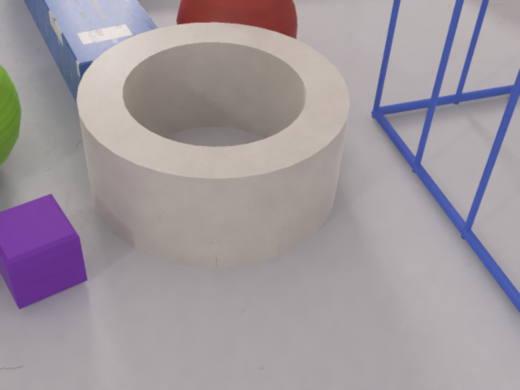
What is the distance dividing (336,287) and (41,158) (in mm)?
152

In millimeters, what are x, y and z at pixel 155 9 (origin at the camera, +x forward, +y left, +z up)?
(435, 65, 116)

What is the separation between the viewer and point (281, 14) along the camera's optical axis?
1.130ft

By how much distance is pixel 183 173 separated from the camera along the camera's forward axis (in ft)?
0.817

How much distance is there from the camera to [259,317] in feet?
0.864

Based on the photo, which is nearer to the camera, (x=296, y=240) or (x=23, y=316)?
(x=23, y=316)

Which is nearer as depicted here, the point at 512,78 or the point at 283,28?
the point at 283,28

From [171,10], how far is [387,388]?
11.16 inches

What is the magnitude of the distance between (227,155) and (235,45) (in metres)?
0.080

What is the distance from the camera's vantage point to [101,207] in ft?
0.951

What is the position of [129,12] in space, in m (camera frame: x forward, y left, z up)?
(0.358, 0.067, 0.094)

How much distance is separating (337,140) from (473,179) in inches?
3.57

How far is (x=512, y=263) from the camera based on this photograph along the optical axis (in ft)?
0.951

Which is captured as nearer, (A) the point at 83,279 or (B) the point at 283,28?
(A) the point at 83,279

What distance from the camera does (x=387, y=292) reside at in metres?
0.275

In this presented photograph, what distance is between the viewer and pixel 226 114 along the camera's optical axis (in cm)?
34.4

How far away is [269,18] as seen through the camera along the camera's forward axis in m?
0.340

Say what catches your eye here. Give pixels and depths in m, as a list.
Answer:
- cube (39, 251): 0.248 m
